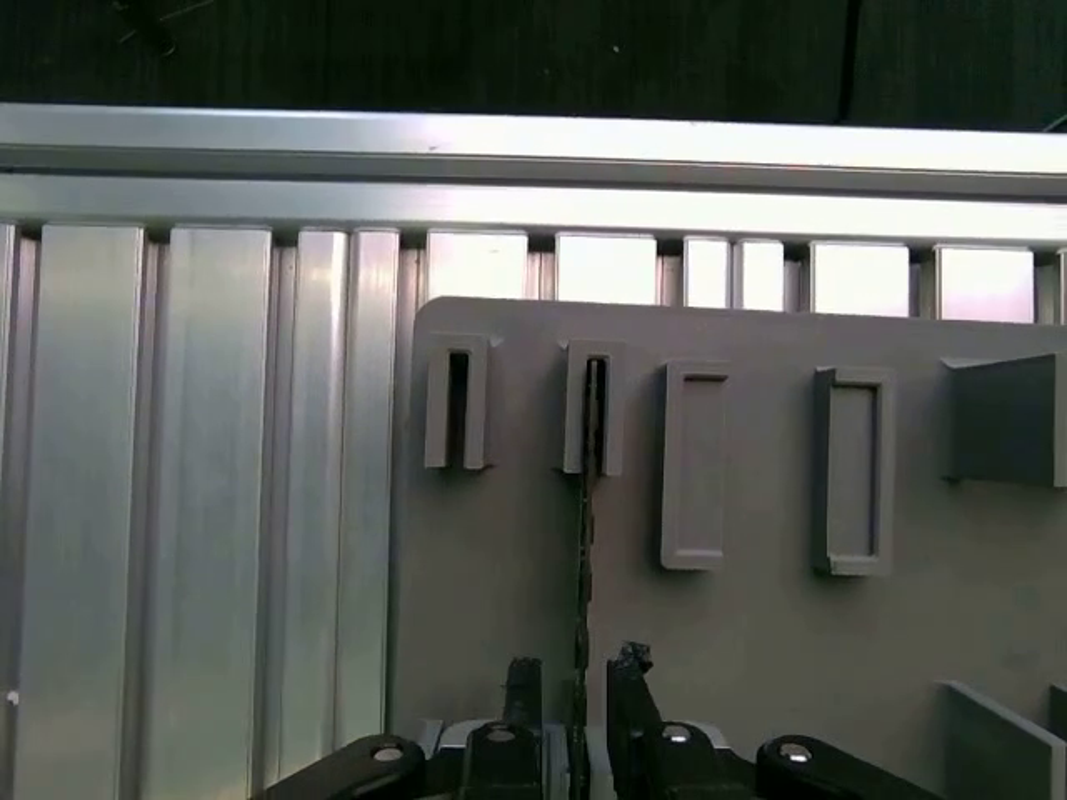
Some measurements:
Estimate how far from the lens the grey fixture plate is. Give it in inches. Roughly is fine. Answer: approximately 8 in
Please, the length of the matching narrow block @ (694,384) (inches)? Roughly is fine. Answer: approximately 2 in
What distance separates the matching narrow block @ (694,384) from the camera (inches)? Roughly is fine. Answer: approximately 7 in
